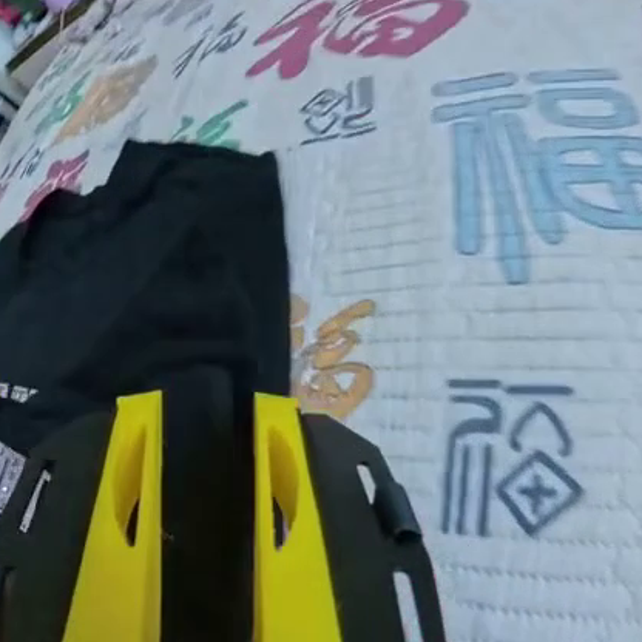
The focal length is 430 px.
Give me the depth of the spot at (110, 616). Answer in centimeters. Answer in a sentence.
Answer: Looking through the camera, the spot at (110, 616) is about 5 centimeters away.
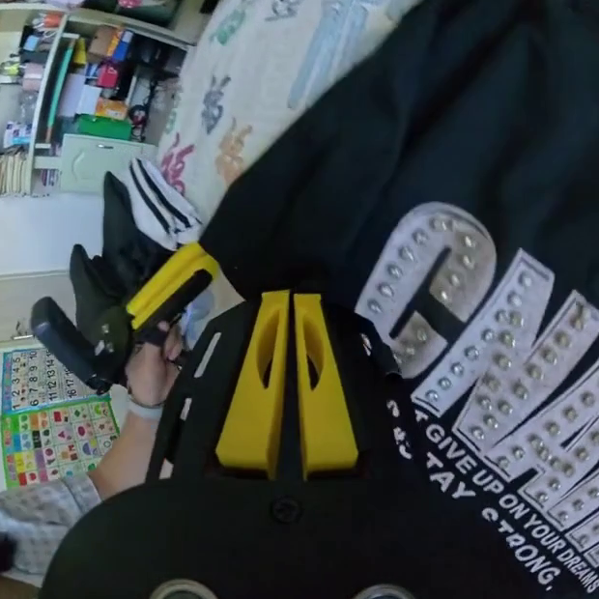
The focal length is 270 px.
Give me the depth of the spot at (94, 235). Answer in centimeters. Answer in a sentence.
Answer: Looking through the camera, the spot at (94, 235) is about 210 centimeters away.
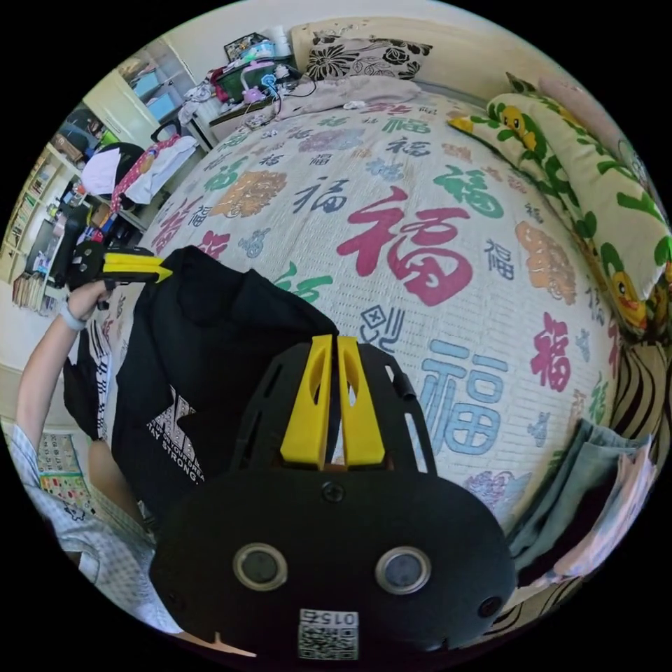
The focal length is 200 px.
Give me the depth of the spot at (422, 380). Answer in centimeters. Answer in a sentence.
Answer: Looking through the camera, the spot at (422, 380) is about 24 centimeters away.
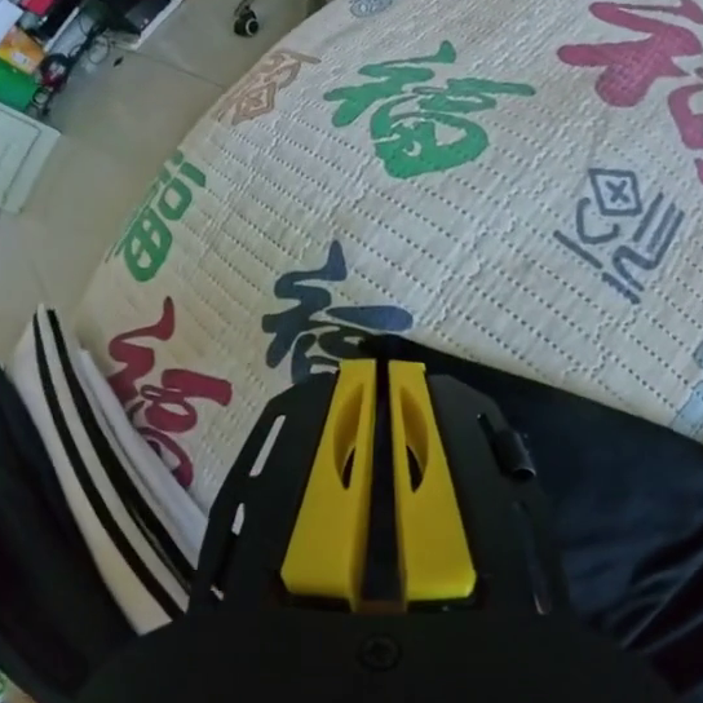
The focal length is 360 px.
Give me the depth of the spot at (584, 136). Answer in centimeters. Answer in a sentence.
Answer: Looking through the camera, the spot at (584, 136) is about 16 centimeters away.
